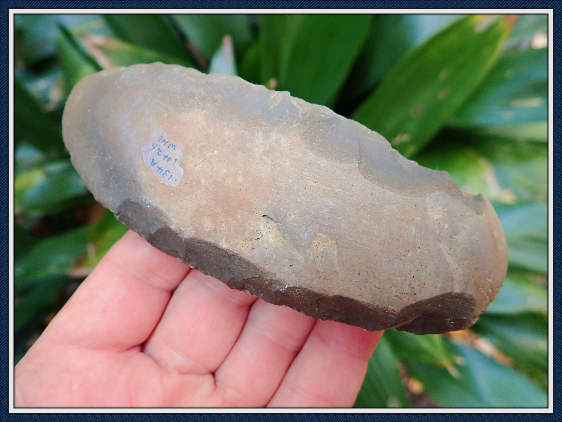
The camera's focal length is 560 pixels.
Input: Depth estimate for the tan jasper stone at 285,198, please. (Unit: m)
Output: 0.163 m
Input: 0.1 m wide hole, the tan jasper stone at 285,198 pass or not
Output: yes
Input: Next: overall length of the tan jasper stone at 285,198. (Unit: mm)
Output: 140 mm
